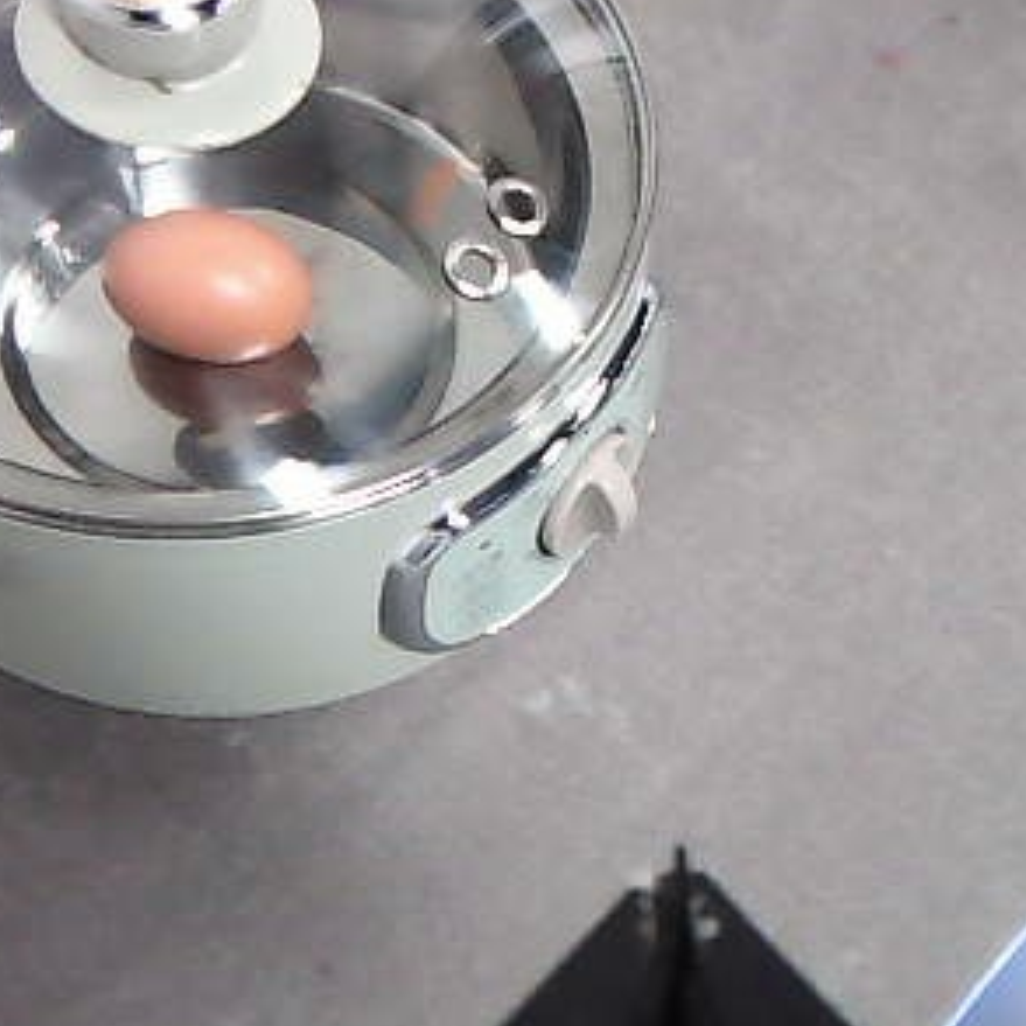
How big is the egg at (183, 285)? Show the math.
Actual size ≈ 5.6 cm
Edges: (103, 285), (309, 285)
Size in the image = 309 - 103 = 206 px
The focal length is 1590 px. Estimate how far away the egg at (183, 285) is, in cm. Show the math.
Depth = focal length × actual size / size in the image = 1590 × 5.6 / 206 = 43.2 cm
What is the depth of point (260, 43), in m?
0.369
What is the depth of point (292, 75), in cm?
37.5
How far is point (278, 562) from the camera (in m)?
0.379
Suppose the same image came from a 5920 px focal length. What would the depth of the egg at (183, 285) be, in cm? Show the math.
Depth = focal length × actual size / size in the image = 5920 × 5.6 / 206 = 160.9 cm
